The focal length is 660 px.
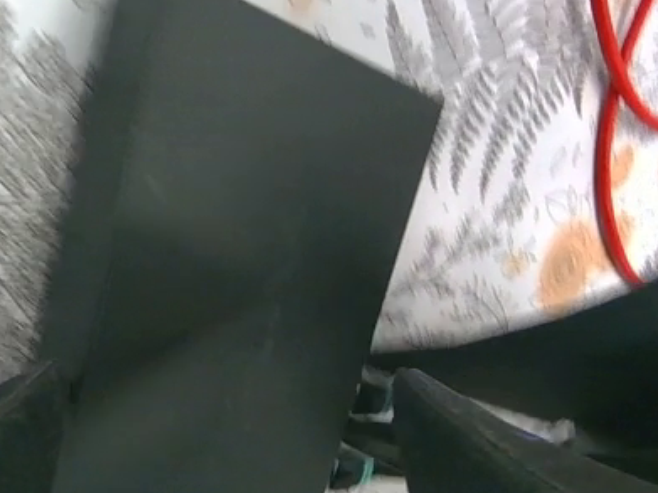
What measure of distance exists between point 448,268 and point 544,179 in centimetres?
6.4

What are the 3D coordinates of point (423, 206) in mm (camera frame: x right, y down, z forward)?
(34, -14, 251)

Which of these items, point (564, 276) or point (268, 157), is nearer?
point (268, 157)

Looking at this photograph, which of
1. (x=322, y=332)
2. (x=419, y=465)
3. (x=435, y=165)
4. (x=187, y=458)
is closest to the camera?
(x=419, y=465)

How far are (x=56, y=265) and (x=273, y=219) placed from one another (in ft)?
0.19

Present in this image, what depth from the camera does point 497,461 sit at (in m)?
0.10

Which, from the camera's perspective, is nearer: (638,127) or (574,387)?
(574,387)

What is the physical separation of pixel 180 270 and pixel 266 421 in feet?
0.19

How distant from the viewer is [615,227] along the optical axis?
0.34 metres

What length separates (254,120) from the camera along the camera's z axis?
0.16 meters

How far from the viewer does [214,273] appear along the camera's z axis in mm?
166

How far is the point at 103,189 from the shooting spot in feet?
0.49

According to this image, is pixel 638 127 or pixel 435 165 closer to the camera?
pixel 435 165

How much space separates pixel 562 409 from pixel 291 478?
3.45 inches

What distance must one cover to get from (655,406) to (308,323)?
0.10 metres

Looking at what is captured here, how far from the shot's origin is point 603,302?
0.19 metres

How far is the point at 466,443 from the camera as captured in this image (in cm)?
10.6

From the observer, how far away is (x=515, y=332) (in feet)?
0.67

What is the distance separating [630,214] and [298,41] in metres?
0.25

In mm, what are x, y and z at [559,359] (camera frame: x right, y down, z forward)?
(62, 31, 189)

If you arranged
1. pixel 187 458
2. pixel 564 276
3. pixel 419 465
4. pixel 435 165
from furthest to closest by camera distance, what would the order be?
pixel 564 276, pixel 435 165, pixel 187 458, pixel 419 465

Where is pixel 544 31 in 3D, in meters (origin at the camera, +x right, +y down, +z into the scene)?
(0.081, -0.082, 0.274)

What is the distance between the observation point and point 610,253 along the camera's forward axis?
1.168 ft
